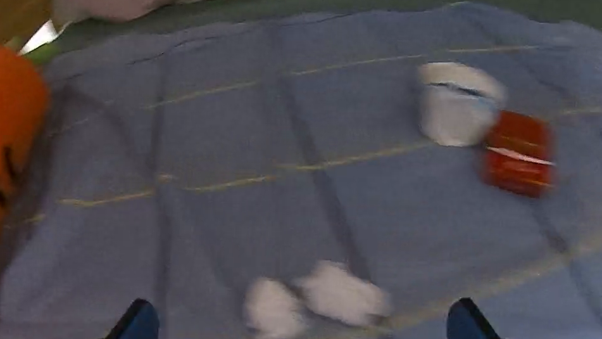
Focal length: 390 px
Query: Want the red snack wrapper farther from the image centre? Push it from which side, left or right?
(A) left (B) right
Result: A
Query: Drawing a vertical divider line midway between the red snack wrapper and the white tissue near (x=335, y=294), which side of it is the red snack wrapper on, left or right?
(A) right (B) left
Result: A
